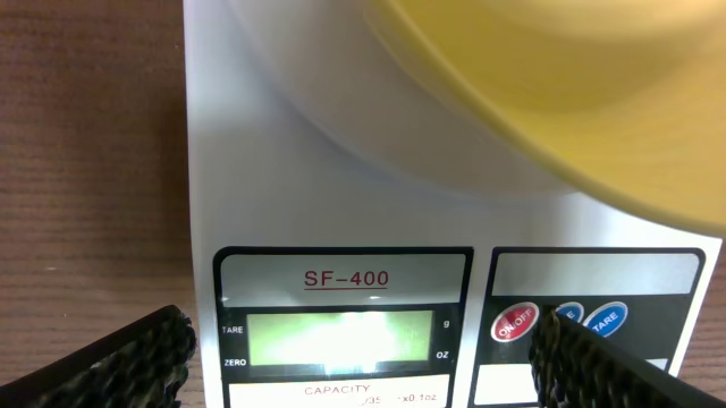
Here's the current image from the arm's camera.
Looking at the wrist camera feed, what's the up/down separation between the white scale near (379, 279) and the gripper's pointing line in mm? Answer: About 10mm up.
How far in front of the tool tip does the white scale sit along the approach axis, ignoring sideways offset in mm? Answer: That'd be 10mm.
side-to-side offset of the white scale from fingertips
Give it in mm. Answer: Probably 4mm to the right.
